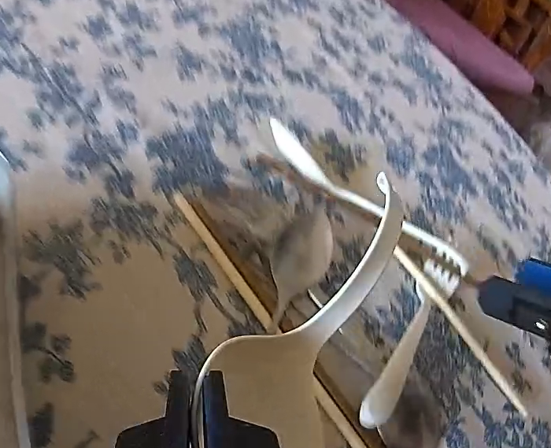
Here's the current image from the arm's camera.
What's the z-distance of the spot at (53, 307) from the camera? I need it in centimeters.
19.1
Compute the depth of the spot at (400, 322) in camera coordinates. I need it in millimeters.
259
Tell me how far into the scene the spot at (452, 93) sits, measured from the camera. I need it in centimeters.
52.7
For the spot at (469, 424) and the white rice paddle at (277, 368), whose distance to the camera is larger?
spot at (469, 424)
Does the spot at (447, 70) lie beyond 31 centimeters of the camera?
Yes
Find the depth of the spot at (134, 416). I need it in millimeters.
174
